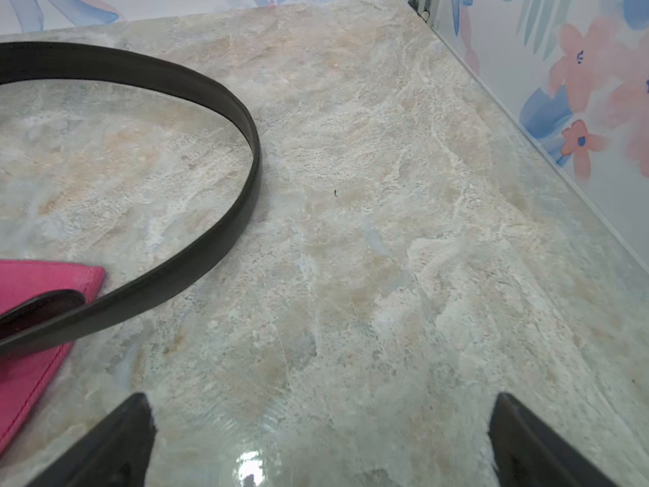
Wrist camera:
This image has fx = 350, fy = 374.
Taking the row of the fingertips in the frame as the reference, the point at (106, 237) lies above it.
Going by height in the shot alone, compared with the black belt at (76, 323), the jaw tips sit lower.
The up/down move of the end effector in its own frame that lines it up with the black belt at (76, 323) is 3 cm down.
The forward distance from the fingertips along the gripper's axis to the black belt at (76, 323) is 6 cm.
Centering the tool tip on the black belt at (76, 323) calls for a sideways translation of 12 cm left.
